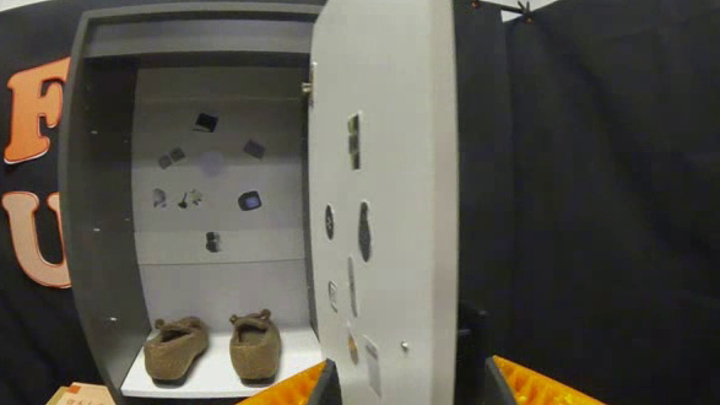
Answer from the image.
Query: Does this frame include the bottom shelf? Return a boolean.
Result: True
Query: What is the distance between the point at 534,360 and the cabinet at 101,208, measured point to point? Give it in mm. Number only. Not visible? Then just say "unknown".
Result: 1263
Query: depth of the point at 217,119
Give it in mm. Number only.
Result: 758
Query: How far apart are the point at 293,275 and the point at 294,168 in real space, point to point? Give it in mm. Number only.
Result: 246
